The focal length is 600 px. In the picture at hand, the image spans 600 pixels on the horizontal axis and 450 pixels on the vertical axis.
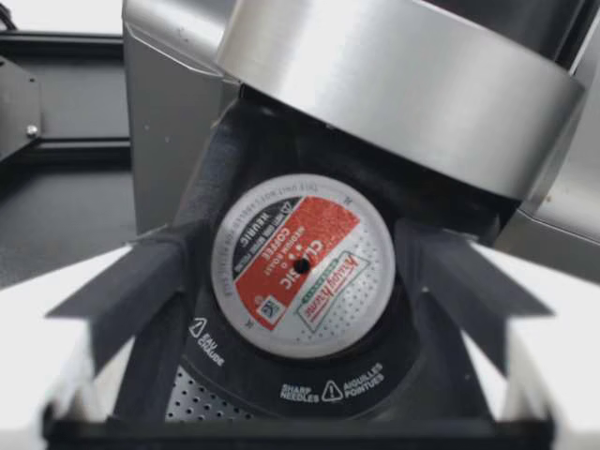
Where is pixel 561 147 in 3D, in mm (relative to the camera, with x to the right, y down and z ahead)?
(100, -33, 226)

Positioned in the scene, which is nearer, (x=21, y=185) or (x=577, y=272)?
(x=577, y=272)

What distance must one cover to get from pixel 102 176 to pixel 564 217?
42.6 centimetres

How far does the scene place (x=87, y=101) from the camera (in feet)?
1.938

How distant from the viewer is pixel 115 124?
22.75 inches

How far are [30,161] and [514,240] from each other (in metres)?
0.435

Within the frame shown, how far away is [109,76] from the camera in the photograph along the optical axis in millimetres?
626

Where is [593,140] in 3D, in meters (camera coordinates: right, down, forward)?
(0.115, -0.036, 0.230)

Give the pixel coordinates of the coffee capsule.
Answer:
[300,265]

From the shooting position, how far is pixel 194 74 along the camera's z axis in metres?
0.228

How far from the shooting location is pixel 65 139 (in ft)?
1.776

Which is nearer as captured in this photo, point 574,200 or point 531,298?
point 531,298

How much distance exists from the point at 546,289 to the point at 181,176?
0.692 ft

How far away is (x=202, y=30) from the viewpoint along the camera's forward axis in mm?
221

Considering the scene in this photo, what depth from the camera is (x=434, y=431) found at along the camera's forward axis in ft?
0.199

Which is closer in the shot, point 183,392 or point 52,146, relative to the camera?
point 183,392

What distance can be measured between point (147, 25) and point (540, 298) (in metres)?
0.196

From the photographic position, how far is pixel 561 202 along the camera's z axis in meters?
0.226
